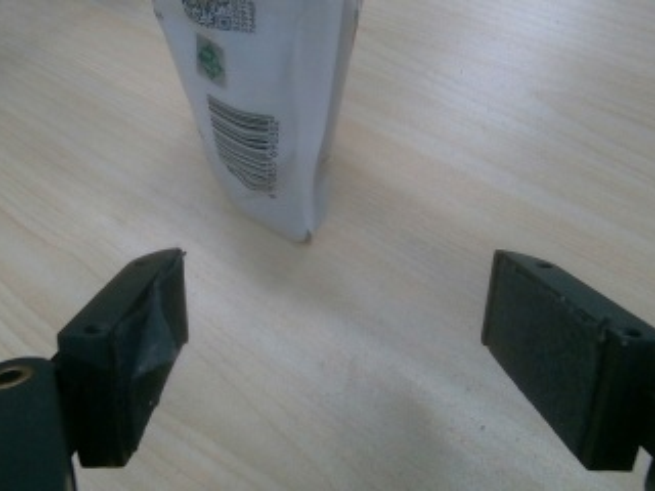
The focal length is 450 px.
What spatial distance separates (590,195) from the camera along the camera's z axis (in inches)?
7.13

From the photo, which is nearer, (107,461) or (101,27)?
(107,461)

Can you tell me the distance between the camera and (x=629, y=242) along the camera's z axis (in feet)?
0.561

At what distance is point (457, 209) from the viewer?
0.174m

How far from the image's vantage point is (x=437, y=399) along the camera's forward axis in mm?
132

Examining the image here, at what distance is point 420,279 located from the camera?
0.506 feet

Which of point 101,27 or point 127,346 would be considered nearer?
point 127,346

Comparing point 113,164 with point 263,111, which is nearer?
point 263,111

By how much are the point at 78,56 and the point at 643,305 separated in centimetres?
26.5

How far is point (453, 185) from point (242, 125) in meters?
0.089

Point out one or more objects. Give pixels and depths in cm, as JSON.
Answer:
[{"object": "pouch", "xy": [271, 93], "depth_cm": 12.7}]

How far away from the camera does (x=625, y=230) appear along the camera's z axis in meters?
0.174

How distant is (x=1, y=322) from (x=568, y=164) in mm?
221

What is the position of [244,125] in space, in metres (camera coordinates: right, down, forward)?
(-0.026, -0.037, 0.137)

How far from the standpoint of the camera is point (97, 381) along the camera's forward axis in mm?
64

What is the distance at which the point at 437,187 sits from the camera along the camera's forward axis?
18.0 centimetres

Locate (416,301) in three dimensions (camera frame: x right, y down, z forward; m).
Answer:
(0.029, 0.019, 0.149)

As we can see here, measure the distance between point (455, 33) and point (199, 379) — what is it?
8.10 inches
